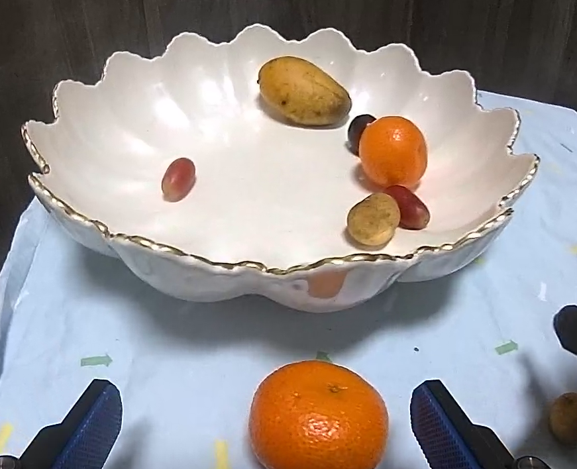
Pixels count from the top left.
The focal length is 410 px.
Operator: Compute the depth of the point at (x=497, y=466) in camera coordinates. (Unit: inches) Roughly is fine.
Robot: Around 3 inches.
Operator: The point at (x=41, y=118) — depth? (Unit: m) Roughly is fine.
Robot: Around 0.37 meters.
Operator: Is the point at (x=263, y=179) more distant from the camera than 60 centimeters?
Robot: No.
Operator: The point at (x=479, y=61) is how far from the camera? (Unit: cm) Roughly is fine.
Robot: Around 53 centimeters.
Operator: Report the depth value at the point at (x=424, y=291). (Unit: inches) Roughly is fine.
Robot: Around 8 inches.
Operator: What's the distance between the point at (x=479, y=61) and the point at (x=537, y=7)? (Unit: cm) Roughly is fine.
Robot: Around 14 centimeters.
